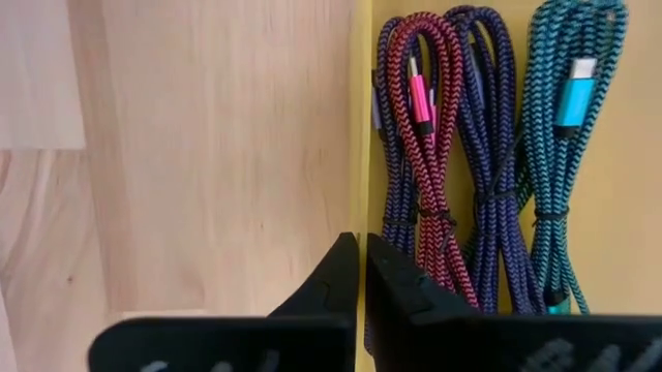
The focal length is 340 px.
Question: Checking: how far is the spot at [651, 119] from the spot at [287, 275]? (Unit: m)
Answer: approximately 0.20 meters

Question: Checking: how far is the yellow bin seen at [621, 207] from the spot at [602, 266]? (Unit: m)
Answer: approximately 0.03 meters

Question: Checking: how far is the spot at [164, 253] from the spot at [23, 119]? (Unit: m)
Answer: approximately 0.09 meters

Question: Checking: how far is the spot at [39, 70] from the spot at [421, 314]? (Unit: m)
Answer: approximately 0.18 meters

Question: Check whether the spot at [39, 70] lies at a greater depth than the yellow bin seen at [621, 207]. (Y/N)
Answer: N

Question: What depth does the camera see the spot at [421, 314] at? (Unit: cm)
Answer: approximately 6 centimeters

